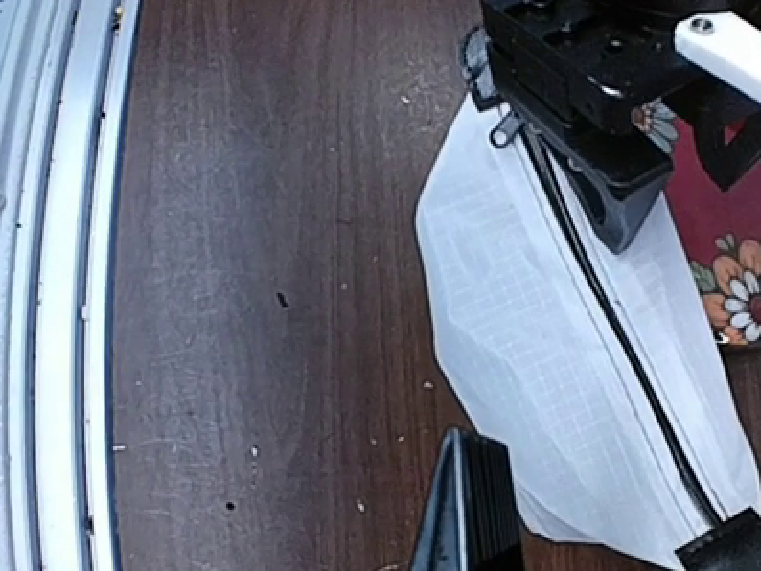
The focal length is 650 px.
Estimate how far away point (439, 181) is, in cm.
24.6
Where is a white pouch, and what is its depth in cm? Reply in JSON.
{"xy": [533, 359], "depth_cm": 22.7}
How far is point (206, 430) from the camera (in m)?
0.290
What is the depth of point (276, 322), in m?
0.304
